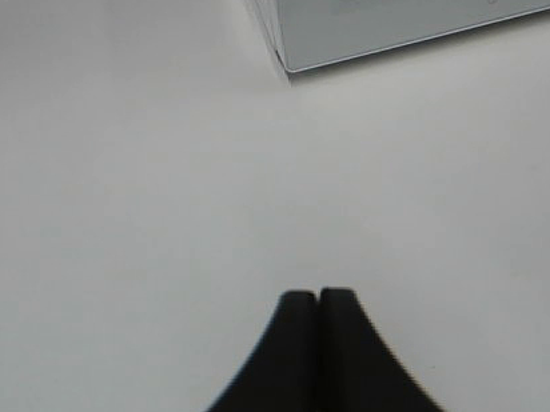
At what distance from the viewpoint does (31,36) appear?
2.089ft

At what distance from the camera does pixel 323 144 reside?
0.493 metres

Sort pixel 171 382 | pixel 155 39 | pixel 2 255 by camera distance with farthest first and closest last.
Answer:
pixel 155 39 > pixel 2 255 > pixel 171 382

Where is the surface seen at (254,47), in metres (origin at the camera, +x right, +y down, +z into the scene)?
(-0.018, -0.141, 0.579)

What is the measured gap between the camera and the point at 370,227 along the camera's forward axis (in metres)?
0.440

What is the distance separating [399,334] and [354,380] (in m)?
0.315

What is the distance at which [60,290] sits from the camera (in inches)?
17.63

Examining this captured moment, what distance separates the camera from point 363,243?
43.3cm

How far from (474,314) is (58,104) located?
381mm

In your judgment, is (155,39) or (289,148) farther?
(155,39)

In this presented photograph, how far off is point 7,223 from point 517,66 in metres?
0.406

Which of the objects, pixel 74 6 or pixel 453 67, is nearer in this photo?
pixel 453 67

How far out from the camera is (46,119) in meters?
0.559

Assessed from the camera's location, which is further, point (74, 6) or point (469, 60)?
point (74, 6)

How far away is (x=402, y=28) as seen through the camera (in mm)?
519

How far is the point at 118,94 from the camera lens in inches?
22.29

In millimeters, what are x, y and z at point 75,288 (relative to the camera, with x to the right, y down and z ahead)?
(-130, 54, 447)

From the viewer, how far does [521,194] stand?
0.436 meters

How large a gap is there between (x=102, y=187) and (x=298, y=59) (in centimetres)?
18.0

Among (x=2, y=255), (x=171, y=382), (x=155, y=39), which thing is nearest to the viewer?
(x=171, y=382)

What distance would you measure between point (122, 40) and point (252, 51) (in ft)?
0.422

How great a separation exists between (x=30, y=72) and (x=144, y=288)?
27.4 centimetres

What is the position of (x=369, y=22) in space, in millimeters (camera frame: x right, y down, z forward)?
(74, -145, 509)
